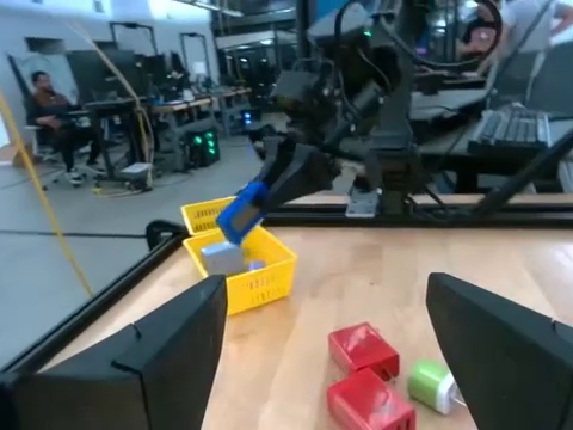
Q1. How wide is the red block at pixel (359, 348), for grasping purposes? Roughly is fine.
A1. ~6 centimetres

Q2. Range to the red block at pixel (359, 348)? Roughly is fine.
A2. ~36 centimetres

